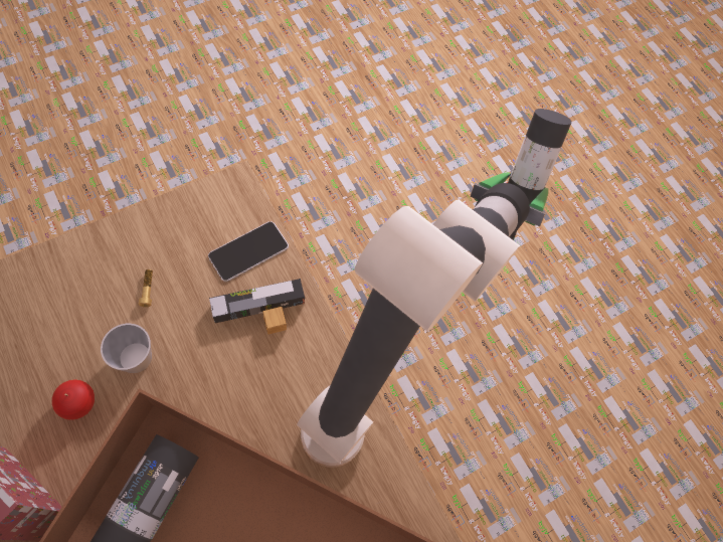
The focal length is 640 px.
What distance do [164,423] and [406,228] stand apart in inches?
31.06

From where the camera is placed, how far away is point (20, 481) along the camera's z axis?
3.522ft

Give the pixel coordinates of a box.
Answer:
(3, 495)

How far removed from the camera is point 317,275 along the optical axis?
2.152 m

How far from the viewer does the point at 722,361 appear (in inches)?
84.90

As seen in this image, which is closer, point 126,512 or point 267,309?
point 126,512

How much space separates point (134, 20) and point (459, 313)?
1.697 meters

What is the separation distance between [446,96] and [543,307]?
914mm

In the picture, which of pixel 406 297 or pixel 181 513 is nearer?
pixel 406 297

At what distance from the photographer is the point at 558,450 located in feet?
6.528

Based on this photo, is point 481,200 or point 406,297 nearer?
point 406,297

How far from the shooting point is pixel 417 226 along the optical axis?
65.3 cm

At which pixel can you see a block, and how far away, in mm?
(275,320), 1288 mm

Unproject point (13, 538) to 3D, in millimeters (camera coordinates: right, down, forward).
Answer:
(-551, 424, 1025)

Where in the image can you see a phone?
[247, 251]

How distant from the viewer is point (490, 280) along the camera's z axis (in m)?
0.787

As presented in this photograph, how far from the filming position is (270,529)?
116.9cm

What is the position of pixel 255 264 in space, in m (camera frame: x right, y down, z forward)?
(-0.224, -0.013, 1.365)

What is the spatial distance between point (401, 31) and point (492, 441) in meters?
1.648

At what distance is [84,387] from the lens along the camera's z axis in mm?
1189

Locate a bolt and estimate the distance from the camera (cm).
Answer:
(146, 290), 130.9 cm
